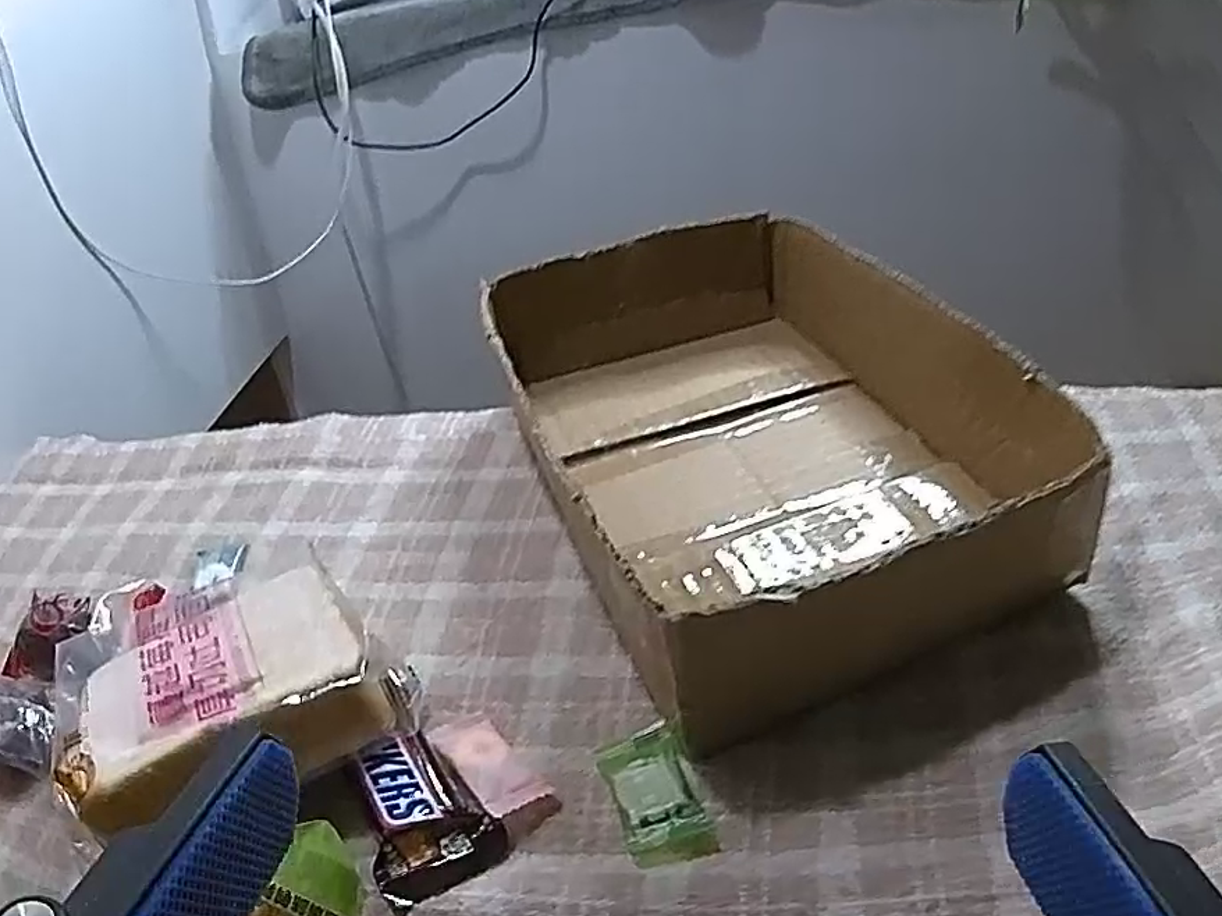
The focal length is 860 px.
Considering only the image's vertical axis, to reach the green packet seen at (650, 778), which way does the cardboard box seen at (805, 478) need to move? Answer in JSON. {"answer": "down"}
Keeping the camera still, which direction would the cardboard box seen at (805, 478) have to move to be centred left-to-right in the image? Answer left or right. Answer in JSON. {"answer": "left"}
Is the green packet seen at (650, 778) narrow enough to fit between the fingers when they open to 2 inches? Answer in JSON. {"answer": true}
